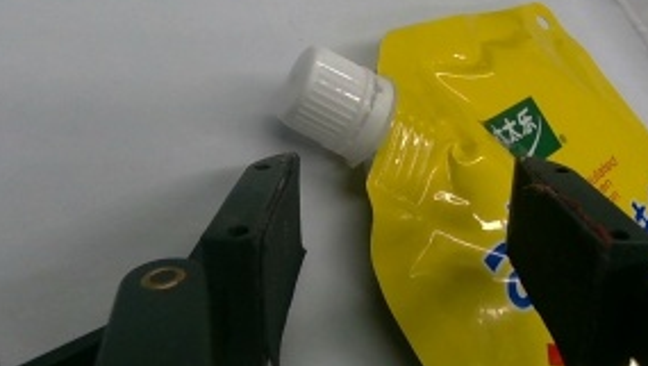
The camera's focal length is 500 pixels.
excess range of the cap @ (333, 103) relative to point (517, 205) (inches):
1.0
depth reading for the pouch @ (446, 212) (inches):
4.0
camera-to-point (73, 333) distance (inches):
3.5
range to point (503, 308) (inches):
3.7
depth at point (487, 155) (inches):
4.6
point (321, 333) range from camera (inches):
4.3
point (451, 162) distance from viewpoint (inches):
4.4
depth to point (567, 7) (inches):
9.1
